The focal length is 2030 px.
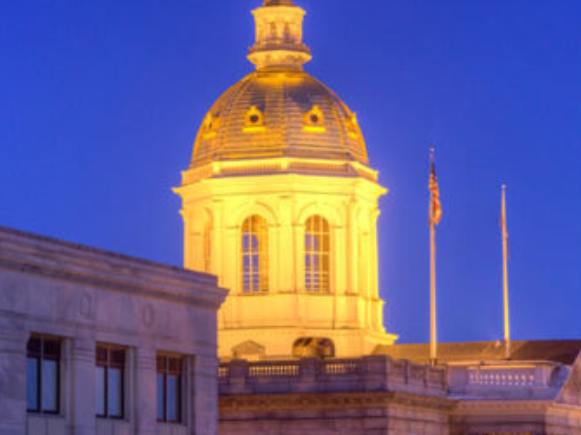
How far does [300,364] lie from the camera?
77.4 meters

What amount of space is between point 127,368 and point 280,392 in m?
24.0

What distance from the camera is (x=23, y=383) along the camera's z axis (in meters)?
48.3

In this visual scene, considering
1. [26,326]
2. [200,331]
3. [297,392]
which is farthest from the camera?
[297,392]

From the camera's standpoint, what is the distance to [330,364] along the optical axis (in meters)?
77.3

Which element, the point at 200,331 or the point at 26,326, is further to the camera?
the point at 200,331

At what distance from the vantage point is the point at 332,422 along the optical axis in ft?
253

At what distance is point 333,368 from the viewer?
7737cm

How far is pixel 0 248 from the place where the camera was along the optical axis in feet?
156

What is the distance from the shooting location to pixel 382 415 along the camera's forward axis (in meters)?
76.4

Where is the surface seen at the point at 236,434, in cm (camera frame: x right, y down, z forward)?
(-206, 831, 7763)

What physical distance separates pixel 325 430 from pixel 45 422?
28448 millimetres

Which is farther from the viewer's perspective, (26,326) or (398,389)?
(398,389)

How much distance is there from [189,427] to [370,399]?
20470mm

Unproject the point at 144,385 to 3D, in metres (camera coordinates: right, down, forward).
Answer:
(-3.88, 4.48, 53.93)

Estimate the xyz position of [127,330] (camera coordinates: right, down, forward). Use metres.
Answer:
(-4.29, 2.97, 53.35)

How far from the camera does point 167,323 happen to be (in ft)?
182

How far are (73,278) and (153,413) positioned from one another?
17.9 ft

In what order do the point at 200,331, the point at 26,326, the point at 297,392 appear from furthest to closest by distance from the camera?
the point at 297,392 → the point at 200,331 → the point at 26,326

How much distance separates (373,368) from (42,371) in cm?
2826

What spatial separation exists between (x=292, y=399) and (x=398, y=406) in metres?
4.19

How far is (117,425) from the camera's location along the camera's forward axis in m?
52.9

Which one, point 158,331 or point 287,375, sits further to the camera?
point 287,375
